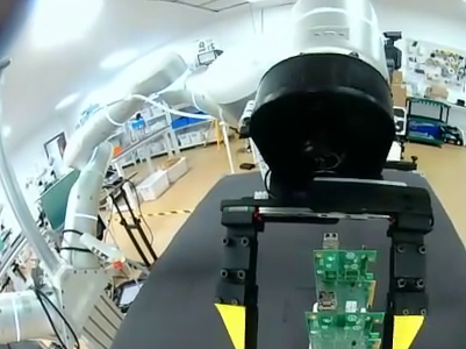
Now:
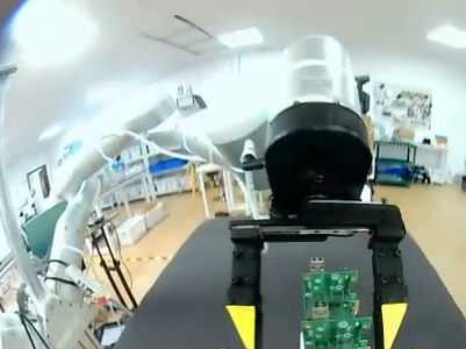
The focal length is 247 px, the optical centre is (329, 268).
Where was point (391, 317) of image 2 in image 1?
[403, 331]
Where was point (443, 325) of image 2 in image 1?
[464, 309]
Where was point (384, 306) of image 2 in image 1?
[396, 317]
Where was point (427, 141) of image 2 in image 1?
[460, 102]
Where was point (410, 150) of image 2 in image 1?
[443, 110]
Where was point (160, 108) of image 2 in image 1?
[169, 69]
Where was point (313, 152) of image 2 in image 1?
[310, 124]
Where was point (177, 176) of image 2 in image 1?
[201, 129]
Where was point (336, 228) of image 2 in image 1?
[348, 213]
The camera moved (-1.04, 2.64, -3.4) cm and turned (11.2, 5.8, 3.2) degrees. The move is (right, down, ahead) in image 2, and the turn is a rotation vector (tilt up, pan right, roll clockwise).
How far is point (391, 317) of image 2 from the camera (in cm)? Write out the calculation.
Same point in image 1: (403, 331)
Lens distortion: small
Corrected for the turn = (403, 331) rotated by (-11.2, -5.8, -3.2) degrees = (385, 379)
Shift in y = 379 − 317 = 62 px
Pixels from centre = 379 − 268 = 111 px
Depth = (focal length × move down − pixels from centre × move ahead) / shift = (247 × 2.64 − 111 × (-3.4)) / 62 = (652.08 − (-377.4)) / 62 = 1029.48 / 62 = 16.6 cm
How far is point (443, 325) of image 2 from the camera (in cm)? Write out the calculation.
Same point in image 1: (464, 309)
Lens distortion: too large to triangulate
Depth ≈ 39.7 cm
